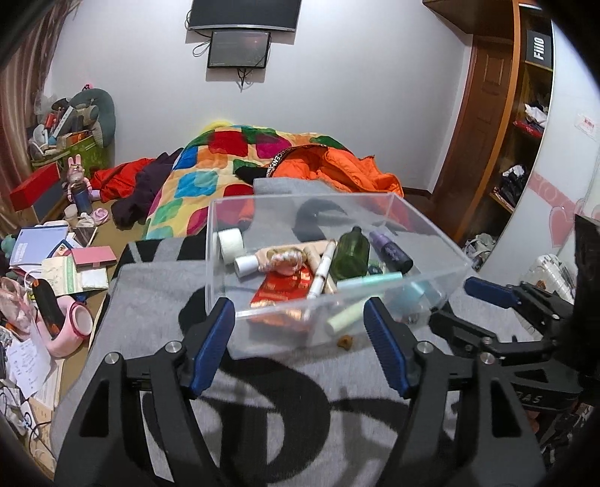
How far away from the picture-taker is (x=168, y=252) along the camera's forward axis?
0.895 ft

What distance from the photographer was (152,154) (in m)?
1.43

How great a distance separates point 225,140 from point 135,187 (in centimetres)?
39.6

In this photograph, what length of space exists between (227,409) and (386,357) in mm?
131

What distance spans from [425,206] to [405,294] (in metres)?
2.34

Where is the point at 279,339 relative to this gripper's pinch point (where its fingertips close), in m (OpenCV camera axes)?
(-0.016, 0.040, 0.035)

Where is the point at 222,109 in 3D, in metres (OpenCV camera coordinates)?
(-0.567, -0.958, 1.399)

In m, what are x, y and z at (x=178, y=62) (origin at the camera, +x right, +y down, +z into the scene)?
(-0.843, -1.245, 1.055)

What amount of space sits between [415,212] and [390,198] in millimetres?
49

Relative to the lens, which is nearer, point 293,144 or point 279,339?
point 279,339

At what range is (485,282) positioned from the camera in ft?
0.53

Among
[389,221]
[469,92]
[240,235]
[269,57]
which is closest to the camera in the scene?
[240,235]

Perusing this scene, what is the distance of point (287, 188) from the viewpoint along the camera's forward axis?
1.439 ft

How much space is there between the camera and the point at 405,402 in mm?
147

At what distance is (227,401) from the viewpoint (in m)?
0.14

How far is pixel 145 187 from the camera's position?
711mm

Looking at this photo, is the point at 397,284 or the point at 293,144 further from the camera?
the point at 293,144

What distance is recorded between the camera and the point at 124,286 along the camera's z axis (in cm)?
20.6

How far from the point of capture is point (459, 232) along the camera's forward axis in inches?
50.53

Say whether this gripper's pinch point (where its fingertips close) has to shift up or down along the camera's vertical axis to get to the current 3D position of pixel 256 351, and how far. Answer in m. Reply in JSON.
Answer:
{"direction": "down", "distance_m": 0.054}

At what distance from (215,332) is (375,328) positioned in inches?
2.74

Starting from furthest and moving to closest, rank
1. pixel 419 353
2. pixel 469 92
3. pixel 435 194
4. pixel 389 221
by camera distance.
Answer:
pixel 435 194 → pixel 469 92 → pixel 389 221 → pixel 419 353

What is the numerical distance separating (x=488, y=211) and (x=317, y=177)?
139.0 cm

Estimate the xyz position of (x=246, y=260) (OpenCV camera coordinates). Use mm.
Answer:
(-59, 19, 246)

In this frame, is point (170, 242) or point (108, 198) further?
point (108, 198)

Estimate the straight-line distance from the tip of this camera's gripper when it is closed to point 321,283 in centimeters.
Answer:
8.0

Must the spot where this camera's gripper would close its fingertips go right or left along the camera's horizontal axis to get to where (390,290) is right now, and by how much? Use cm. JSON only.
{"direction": "right", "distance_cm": 6.9}
